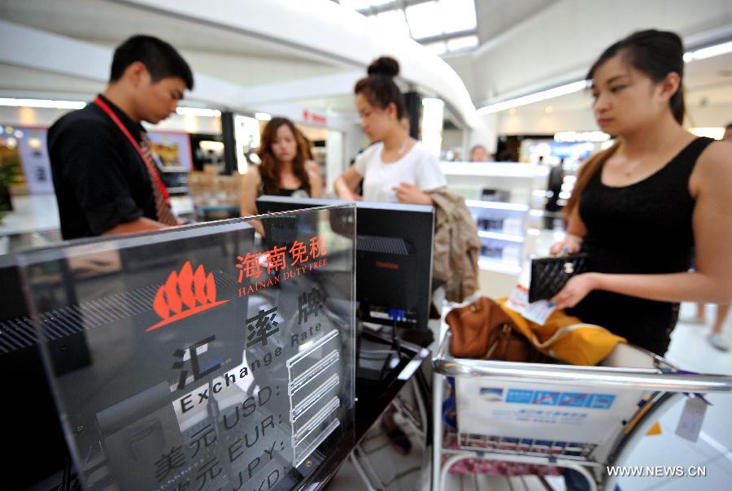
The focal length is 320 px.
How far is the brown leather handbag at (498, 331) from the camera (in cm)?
90.5
